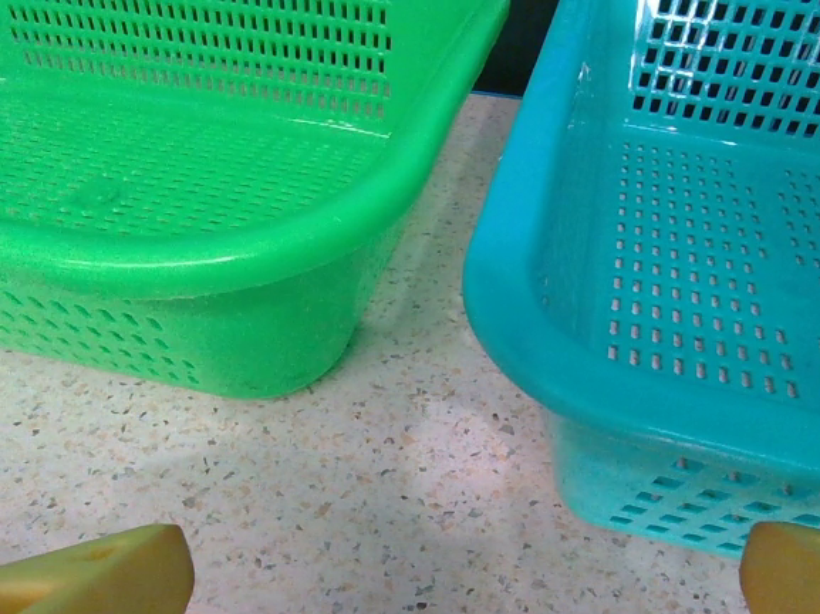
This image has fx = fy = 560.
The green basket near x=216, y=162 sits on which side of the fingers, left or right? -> left
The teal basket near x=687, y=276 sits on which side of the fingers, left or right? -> right
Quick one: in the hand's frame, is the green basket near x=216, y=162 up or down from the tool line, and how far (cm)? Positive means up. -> +2.8
